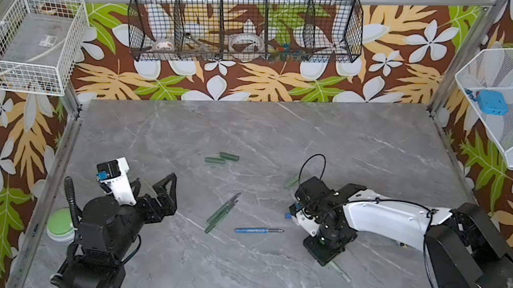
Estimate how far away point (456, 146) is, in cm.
117.1
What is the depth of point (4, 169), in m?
0.900
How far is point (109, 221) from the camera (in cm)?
59.0
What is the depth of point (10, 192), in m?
0.918
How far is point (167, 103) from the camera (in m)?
1.250
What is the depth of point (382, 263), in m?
0.902
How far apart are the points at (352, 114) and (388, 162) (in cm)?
21.3
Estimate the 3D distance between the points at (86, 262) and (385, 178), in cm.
80.4
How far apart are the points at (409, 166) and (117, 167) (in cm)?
82.3
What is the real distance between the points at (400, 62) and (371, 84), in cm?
10.7
